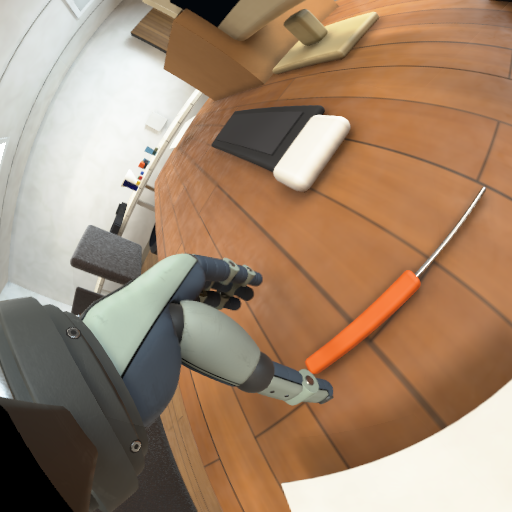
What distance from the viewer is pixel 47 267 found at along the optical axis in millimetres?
3447

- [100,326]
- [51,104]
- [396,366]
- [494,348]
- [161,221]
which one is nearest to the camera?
[100,326]

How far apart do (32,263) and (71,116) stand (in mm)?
3004

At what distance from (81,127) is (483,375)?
4.512 metres

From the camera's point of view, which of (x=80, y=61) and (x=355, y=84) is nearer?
(x=355, y=84)

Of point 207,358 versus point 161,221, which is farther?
point 161,221

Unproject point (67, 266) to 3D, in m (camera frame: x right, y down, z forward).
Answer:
(-3.834, 0.214, 3.665)

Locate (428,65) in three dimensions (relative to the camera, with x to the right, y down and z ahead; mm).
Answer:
(253, -279, 191)

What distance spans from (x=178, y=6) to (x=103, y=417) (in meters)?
0.897

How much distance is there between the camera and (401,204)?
19.6cm

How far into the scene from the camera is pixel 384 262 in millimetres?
194

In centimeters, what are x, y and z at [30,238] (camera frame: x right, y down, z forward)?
(-438.3, -34.0, 302.0)

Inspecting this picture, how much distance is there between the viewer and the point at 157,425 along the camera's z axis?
51.0 cm

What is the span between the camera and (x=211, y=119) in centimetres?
97.5

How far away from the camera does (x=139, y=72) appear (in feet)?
8.505

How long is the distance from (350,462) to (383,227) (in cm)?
22.6

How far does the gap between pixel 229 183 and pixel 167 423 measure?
239.4cm

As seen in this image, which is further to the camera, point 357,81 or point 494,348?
point 357,81

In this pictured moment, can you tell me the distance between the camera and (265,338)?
0.272 meters

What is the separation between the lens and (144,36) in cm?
213.8

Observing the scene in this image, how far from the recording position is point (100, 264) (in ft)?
3.352

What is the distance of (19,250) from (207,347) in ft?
18.270

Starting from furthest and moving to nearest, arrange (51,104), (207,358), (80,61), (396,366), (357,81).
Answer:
(51,104)
(80,61)
(357,81)
(396,366)
(207,358)
